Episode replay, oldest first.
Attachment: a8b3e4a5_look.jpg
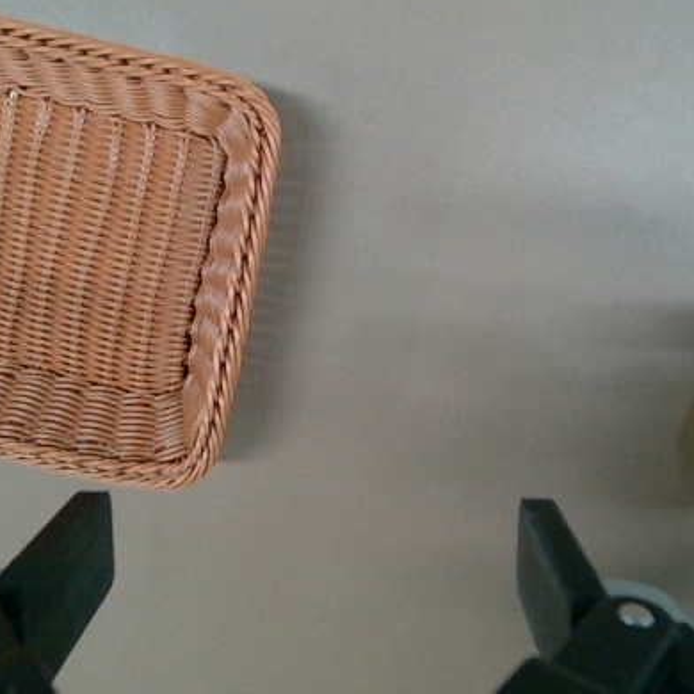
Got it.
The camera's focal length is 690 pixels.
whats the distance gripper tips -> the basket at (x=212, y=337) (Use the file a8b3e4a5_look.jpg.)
approximately 10.7 in
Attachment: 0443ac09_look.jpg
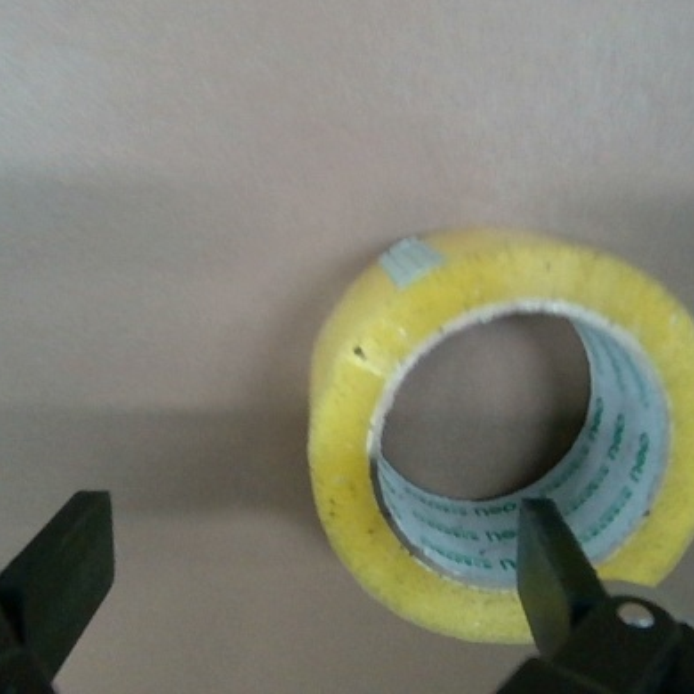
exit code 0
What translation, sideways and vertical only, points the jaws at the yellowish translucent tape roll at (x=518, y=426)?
2.4 in right, then 0.3 in up
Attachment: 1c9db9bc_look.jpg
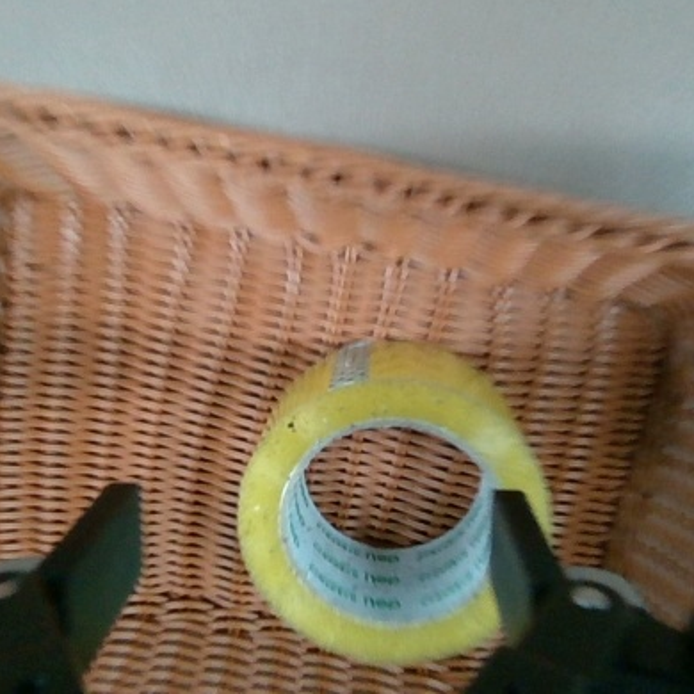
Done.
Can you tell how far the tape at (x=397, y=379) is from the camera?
approximately 9.5 in
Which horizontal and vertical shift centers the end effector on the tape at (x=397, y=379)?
0.9 in right, then 0.7 in up
